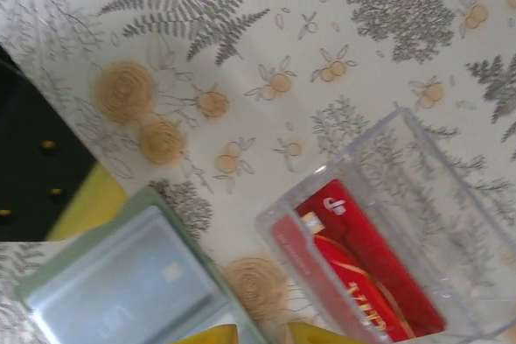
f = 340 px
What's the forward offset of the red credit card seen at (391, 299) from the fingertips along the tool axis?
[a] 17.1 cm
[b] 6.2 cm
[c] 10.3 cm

b

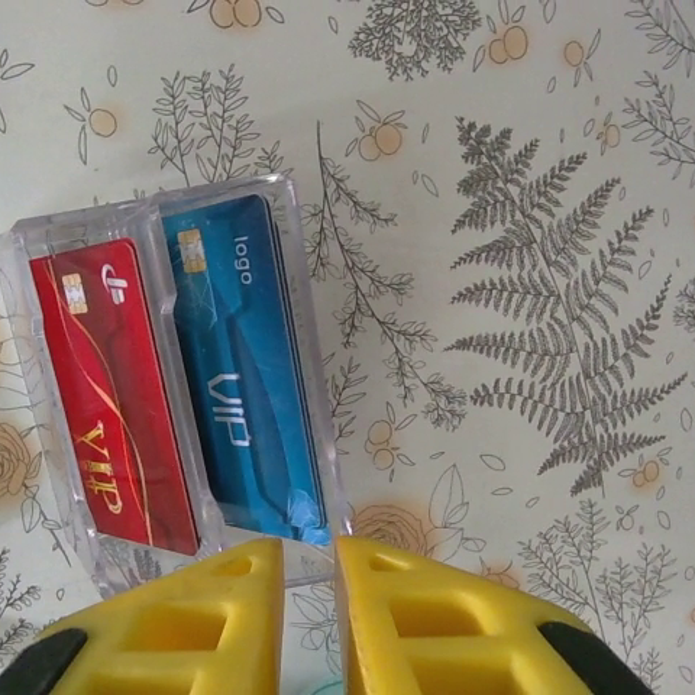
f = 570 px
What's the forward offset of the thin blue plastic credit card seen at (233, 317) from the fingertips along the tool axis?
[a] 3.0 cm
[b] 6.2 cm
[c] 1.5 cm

b

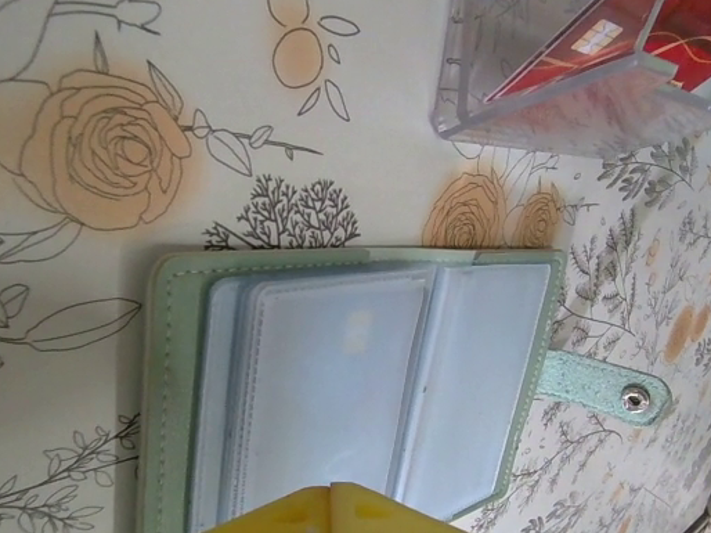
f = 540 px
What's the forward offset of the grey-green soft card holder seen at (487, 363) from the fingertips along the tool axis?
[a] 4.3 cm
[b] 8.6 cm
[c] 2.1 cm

b

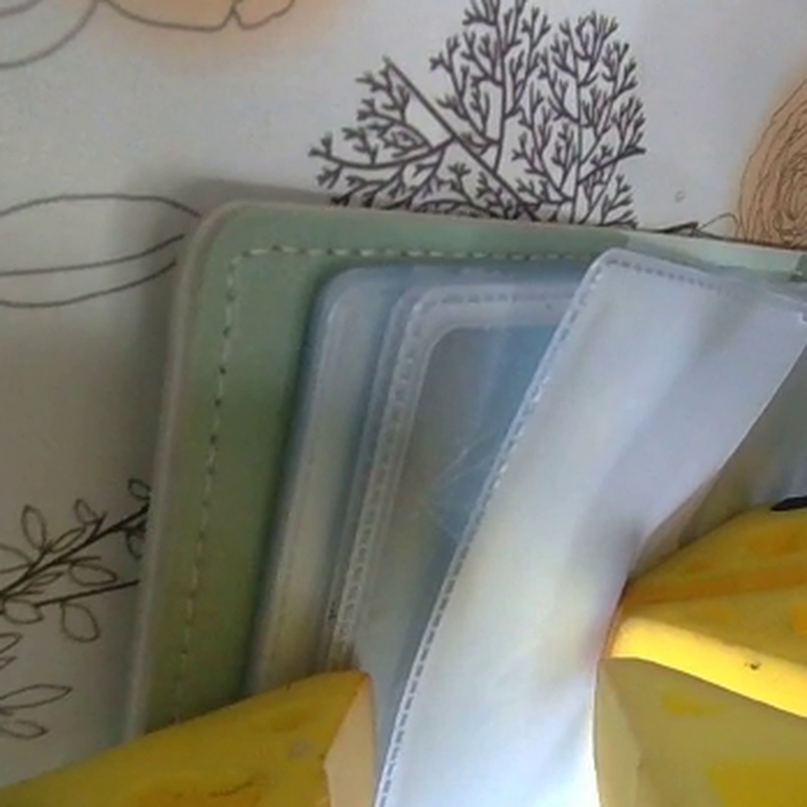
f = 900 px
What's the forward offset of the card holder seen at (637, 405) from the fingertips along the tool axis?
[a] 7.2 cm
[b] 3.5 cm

b

